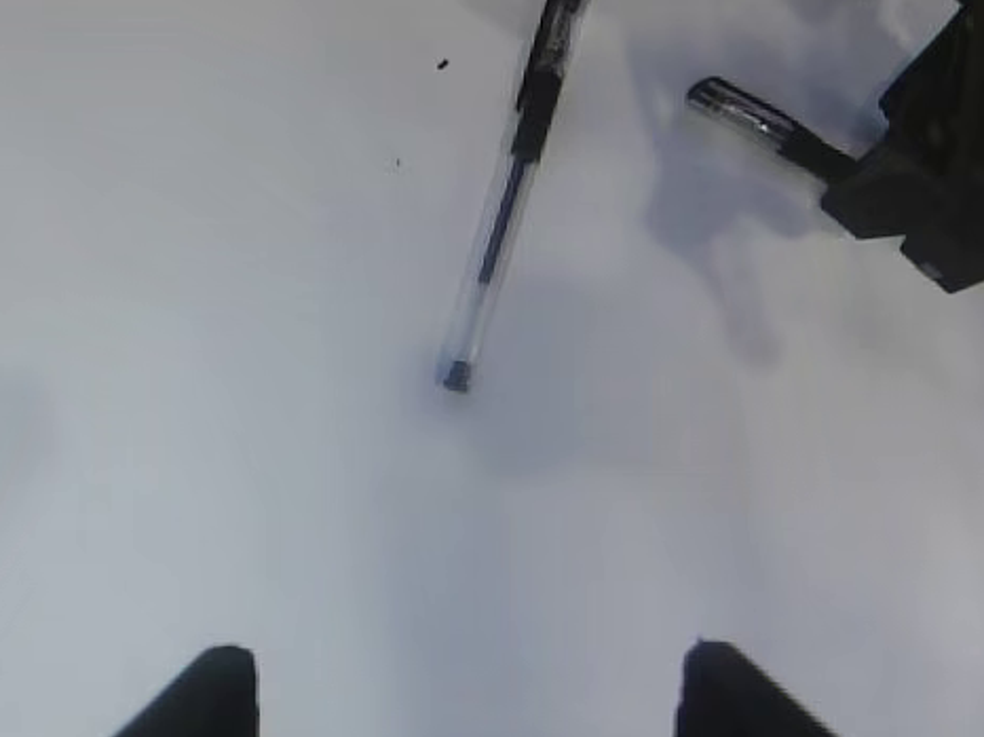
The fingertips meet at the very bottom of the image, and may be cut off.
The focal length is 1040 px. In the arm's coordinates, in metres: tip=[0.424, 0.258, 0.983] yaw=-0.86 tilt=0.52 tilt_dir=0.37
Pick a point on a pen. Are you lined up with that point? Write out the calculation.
Pen: pixel (545, 68)
Going straight down, the gripper lands at: (333, 622)
Error right in the picture ≈ 0.066 m
Error up in the picture ≈ 0.184 m
Picture right, in the arm's axes = (cos(yaw), sin(yaw)) = (cos(-0.86), sin(-0.86)) = (0.652, -0.758)
Picture up, in the arm's axes = (-sin(yaw), cos(yaw)) = (0.758, 0.652)
Move = error right × picture right + error up × picture up = 0.066 × (0.652, -0.758) + 0.184 × (0.758, 0.652) = (0.183, 0.070) m
New position = tip + move = (0.424, 0.258) + (0.183, 0.070) = (0.607, 0.328) m
Distance to move = √(0.183² + 0.070²) = 0.196 m
Lined up (within 0.02 m)? 0.196 ≥ 0.02, so no
